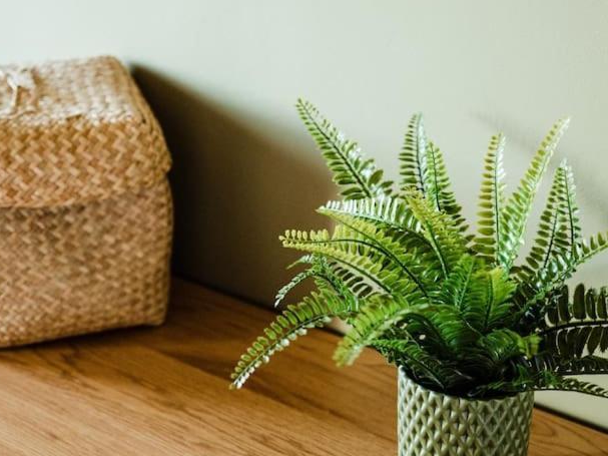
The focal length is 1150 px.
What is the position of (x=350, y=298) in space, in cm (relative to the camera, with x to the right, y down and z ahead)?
(4, 6, 102)

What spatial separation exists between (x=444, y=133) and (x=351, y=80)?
0.13 metres

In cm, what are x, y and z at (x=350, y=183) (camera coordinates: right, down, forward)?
(4, -4, 109)

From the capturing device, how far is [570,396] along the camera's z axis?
1.23 m

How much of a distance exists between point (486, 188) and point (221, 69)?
1.56ft

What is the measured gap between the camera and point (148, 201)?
4.38 ft

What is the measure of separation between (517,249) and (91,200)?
518 mm

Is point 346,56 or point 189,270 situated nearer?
point 346,56

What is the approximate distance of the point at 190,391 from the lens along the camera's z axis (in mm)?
1260

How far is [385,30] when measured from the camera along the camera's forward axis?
1254mm

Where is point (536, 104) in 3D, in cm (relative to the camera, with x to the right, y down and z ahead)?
(23, -12, 116)

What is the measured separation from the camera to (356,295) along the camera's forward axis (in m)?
1.04

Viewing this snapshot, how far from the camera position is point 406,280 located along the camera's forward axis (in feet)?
3.24

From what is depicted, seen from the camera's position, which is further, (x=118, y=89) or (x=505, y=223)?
(x=118, y=89)

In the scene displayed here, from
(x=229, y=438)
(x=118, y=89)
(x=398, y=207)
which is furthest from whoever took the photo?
(x=118, y=89)

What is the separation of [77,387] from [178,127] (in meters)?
0.39

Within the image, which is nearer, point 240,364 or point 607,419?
point 240,364

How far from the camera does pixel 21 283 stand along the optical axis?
1.31 m

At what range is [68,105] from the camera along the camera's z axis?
1325 mm

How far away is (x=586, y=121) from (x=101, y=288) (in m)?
0.58

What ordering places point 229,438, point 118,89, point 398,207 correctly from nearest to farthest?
point 398,207 < point 229,438 < point 118,89

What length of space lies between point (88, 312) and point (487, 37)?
55 cm

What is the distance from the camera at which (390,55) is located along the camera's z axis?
126 centimetres
